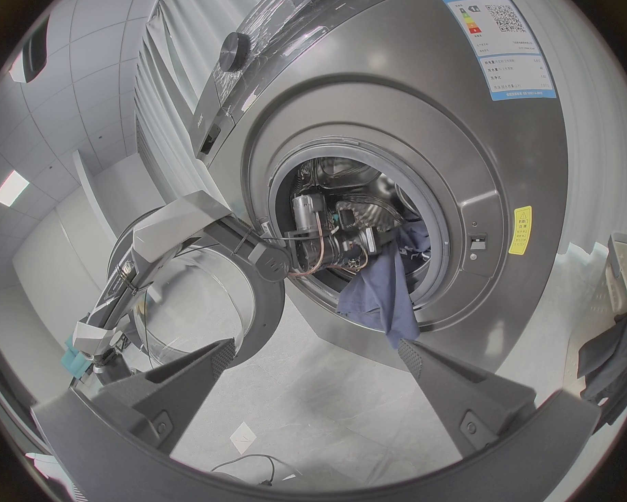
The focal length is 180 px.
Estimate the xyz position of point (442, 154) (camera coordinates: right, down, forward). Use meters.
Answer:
(0.121, -0.091, 0.131)

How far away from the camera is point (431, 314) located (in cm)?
26.0

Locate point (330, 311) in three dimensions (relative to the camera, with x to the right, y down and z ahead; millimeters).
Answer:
(45, 159, 456)

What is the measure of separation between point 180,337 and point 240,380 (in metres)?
0.467

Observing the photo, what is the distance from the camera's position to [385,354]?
43.6 centimetres

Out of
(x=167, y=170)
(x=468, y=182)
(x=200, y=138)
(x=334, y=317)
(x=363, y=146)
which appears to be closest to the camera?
(x=468, y=182)

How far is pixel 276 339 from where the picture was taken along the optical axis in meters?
0.790

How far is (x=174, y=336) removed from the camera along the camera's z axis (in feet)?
1.136

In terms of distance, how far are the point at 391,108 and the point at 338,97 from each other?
5.8 cm

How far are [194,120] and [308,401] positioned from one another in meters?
0.851

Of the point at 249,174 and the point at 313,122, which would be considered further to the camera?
the point at 249,174

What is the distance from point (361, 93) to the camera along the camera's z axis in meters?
0.135

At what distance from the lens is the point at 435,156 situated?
137 millimetres

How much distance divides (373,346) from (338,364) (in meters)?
0.201

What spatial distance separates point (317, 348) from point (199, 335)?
17.92 inches

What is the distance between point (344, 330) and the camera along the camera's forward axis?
0.484 m

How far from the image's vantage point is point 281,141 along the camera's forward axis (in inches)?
9.06

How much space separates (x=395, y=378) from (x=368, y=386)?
88 millimetres

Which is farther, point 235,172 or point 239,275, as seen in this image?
point 239,275

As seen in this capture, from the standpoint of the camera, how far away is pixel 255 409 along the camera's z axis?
1.667 ft

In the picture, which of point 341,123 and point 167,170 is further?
point 167,170

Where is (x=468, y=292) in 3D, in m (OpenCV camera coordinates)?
(0.212, 0.057, 0.192)

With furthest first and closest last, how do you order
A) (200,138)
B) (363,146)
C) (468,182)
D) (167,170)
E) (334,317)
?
(167,170) → (334,317) → (200,138) → (363,146) → (468,182)
